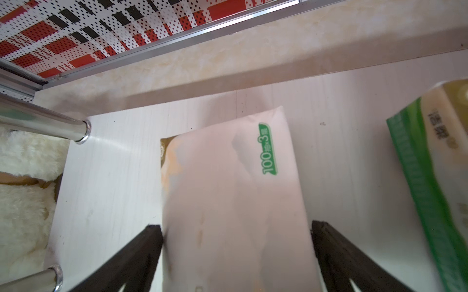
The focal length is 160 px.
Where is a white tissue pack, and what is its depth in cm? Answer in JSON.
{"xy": [228, 189], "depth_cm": 8.7}
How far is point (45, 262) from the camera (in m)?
0.186
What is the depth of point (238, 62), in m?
0.254
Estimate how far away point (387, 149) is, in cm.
12.0
